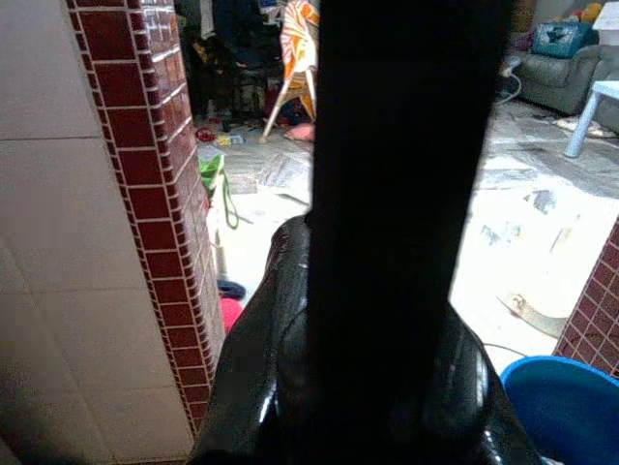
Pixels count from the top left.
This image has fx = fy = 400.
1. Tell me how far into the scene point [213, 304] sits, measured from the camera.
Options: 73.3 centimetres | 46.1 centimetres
73.3 centimetres
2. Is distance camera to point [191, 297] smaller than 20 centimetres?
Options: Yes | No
No
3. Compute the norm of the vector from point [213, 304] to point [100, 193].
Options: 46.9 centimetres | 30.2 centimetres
30.2 centimetres
